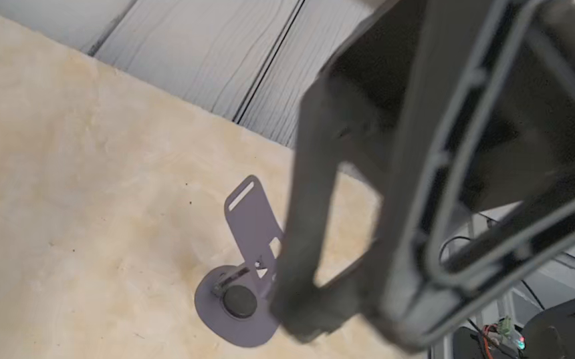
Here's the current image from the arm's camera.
The camera's distance to the spot at (97, 346) comes out to 0.32 metres.
A straight line from the spot at (528, 265) to the spot at (428, 124) would be 0.04 metres long.
Looking through the camera, the spot at (434, 210) is about 0.09 metres away.
The distance between the lens and the spot at (528, 265) is 0.10 metres.
